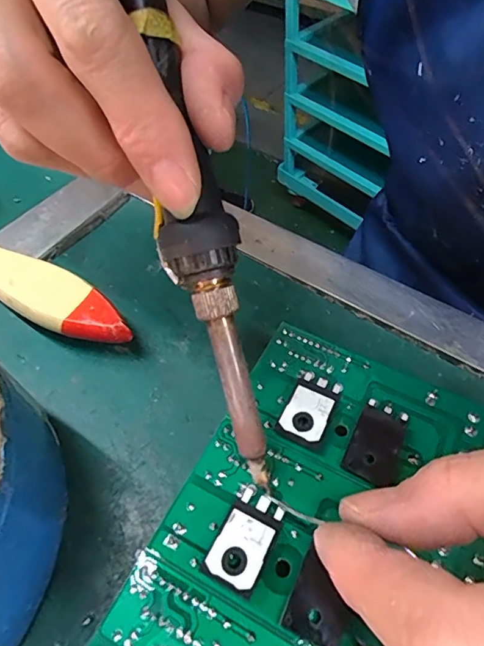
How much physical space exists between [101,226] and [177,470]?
5.30 inches

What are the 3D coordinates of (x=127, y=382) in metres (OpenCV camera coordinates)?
(-0.046, 0.023, 0.205)

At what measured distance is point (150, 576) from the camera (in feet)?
0.463

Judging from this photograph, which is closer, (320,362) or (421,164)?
(320,362)

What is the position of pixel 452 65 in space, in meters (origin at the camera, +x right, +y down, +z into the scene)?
(0.085, -0.104, 0.175)

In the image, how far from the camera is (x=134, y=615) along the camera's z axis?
0.449ft

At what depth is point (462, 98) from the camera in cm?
18.0

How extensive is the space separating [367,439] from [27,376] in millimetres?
141

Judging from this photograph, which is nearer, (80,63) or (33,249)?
(80,63)

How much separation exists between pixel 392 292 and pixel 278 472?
102 mm

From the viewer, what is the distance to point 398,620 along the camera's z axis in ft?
0.280

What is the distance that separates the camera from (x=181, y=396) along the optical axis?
20.0 centimetres

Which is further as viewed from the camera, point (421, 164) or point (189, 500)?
point (421, 164)

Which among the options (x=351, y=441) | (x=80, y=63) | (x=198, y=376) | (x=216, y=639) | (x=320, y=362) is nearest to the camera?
(x=80, y=63)

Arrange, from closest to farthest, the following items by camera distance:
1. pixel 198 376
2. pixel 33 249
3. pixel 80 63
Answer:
pixel 80 63, pixel 198 376, pixel 33 249

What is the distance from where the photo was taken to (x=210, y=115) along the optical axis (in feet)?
0.398

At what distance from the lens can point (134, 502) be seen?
18.0 centimetres

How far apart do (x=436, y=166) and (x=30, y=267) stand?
0.630 feet

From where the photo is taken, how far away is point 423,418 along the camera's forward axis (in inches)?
6.36

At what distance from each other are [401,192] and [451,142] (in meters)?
0.069

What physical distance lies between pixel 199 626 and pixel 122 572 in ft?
0.145

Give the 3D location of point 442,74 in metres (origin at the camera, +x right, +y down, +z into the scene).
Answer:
(0.084, -0.103, 0.182)

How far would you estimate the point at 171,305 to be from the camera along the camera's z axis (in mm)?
225
